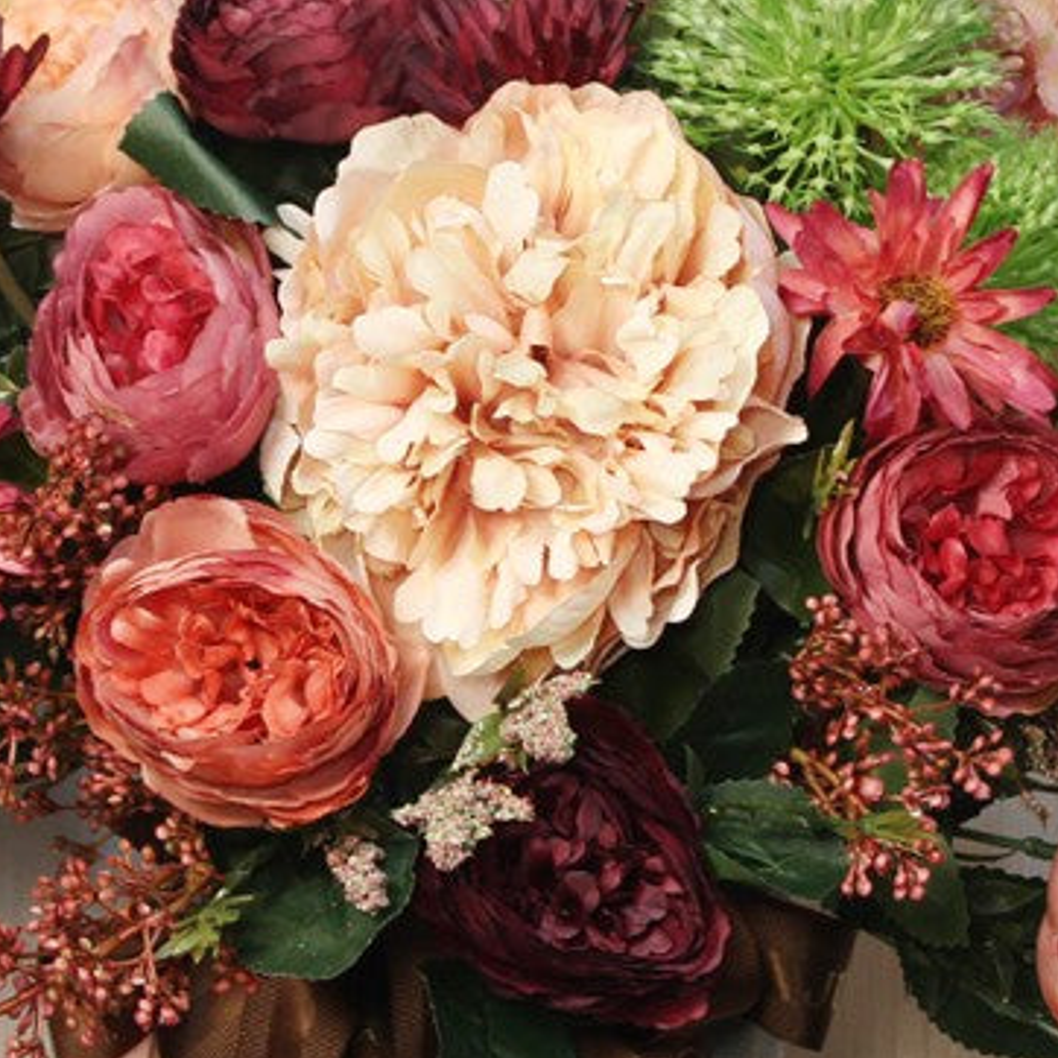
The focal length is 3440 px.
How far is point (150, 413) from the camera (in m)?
0.697
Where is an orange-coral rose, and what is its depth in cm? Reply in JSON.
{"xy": [241, 667], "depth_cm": 69.8}
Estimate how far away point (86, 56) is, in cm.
73.9
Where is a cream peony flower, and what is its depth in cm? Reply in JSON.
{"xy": [527, 375], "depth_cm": 68.4}
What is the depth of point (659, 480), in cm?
68.6
